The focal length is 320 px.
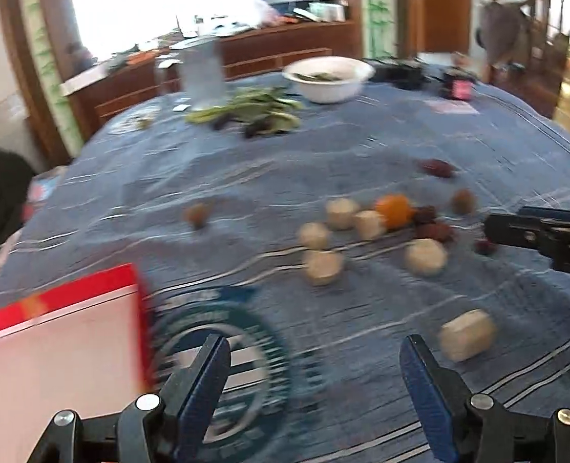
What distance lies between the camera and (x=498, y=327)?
0.561 ft

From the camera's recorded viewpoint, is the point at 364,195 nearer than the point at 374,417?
No

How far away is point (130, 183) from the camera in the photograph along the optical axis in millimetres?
394

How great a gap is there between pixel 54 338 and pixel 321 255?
9.58 inches

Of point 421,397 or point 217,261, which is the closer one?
point 421,397

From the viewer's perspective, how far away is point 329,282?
0.226 meters

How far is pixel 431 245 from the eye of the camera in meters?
0.219

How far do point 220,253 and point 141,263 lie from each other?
80mm

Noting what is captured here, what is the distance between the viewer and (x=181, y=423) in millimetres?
63

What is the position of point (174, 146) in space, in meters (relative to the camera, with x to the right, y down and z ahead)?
(-0.173, -0.134, 0.461)

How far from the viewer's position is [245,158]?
0.381 meters

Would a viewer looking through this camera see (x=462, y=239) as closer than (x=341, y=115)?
Yes

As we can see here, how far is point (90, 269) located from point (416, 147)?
1.293 feet

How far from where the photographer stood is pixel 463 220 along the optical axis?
0.835 ft

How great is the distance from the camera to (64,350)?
0.660 feet

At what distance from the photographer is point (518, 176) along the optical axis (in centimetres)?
29.6

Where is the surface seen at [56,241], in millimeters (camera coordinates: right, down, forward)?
(-292, 6, 326)

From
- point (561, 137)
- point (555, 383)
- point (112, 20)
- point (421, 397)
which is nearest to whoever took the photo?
point (421, 397)

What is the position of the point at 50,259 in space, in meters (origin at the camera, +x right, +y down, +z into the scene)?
(-0.282, 0.027, 0.300)

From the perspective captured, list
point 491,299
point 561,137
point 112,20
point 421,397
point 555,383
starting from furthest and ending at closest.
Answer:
point 112,20 > point 561,137 > point 491,299 > point 555,383 > point 421,397

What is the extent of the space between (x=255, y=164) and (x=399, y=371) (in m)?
0.278

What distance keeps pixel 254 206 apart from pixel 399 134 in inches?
8.89

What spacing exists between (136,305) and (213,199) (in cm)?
14.8
